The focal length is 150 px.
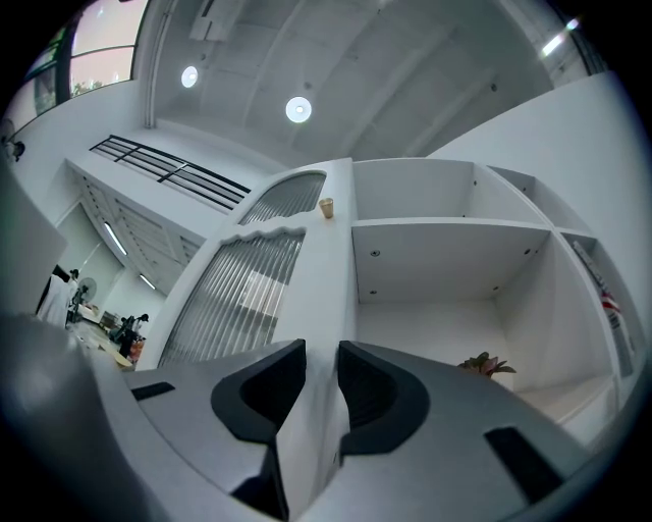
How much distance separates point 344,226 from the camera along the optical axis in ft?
0.623

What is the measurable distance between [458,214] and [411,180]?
0.748 ft

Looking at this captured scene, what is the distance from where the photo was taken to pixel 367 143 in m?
3.291

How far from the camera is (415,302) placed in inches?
13.09

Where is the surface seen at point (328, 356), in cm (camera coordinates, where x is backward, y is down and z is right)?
(-11.4, 7.2, 0.6)

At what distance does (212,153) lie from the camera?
259.4 cm

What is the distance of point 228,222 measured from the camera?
0.980ft

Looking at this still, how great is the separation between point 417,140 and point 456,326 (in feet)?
15.717

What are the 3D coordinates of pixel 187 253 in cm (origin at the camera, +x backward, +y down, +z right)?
(-222.2, -24.0, -236.2)

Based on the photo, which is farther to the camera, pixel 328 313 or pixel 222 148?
pixel 222 148

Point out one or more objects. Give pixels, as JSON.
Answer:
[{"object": "cabinet door", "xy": [250, 296]}]

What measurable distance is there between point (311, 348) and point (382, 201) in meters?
0.495

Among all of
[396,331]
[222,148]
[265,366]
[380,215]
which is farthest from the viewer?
[222,148]

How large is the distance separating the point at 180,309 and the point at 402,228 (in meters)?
0.343

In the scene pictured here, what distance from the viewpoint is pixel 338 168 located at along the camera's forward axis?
337 millimetres

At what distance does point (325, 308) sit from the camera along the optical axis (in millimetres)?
134

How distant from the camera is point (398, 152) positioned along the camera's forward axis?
10.756 feet

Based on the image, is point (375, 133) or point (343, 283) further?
point (375, 133)
